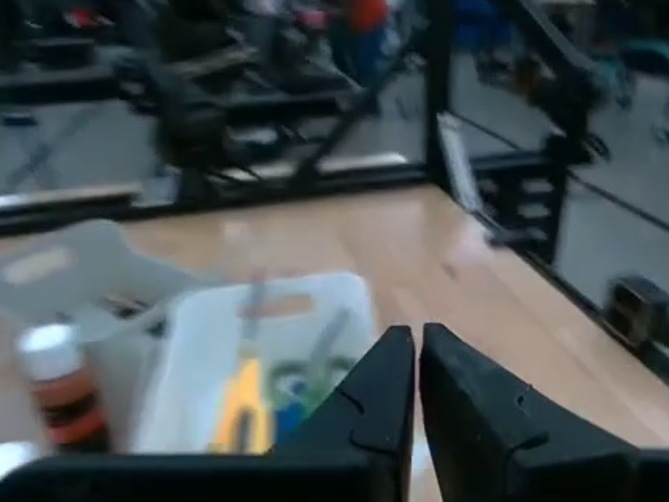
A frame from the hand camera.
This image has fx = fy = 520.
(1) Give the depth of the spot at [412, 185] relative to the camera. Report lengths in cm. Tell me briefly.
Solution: Looking through the camera, the spot at [412, 185] is about 81.1 centimeters away.
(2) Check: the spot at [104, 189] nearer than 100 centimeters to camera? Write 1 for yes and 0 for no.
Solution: 1
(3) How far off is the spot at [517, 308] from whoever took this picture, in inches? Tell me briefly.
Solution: The range from the camera to the spot at [517, 308] is 18.8 inches.
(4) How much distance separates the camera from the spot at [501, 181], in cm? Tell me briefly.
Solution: The spot at [501, 181] lies at roughly 82.6 centimeters from the camera.
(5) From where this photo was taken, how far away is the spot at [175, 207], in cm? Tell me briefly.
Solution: From where the picture was taken, the spot at [175, 207] is about 75.4 centimeters away.
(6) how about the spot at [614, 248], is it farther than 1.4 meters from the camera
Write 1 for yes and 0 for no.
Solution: 1
